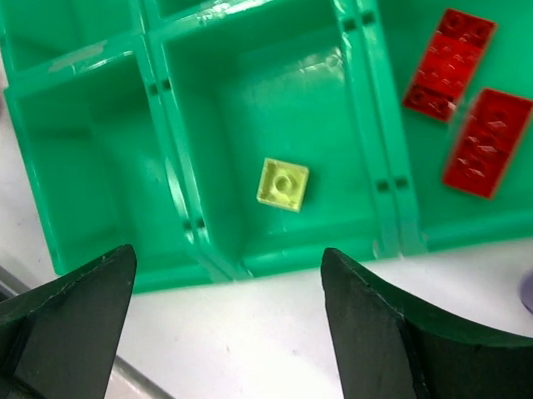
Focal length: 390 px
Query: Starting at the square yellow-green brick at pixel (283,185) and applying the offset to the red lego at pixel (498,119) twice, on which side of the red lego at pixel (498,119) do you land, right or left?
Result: right
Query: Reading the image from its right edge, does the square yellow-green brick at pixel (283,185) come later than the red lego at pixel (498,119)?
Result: yes
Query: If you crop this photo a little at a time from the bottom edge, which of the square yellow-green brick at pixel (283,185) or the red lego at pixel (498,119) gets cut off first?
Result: the square yellow-green brick
